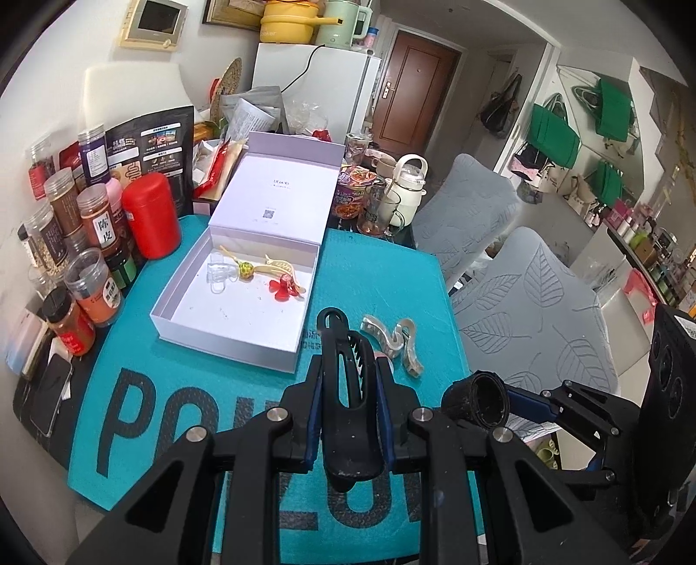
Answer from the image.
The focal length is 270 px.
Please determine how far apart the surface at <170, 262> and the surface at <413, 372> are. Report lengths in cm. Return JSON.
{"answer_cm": 48.6}
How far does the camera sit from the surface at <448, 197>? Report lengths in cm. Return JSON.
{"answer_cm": 91.1}
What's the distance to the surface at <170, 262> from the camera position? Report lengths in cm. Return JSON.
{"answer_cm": 44.0}
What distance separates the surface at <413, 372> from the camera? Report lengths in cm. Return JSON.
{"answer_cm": 38.6}
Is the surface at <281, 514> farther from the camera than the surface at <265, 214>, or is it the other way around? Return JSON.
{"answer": "surface at <265, 214>"}
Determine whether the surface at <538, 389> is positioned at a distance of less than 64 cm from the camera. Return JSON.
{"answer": true}
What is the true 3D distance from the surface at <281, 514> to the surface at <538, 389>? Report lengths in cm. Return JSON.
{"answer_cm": 46.6}
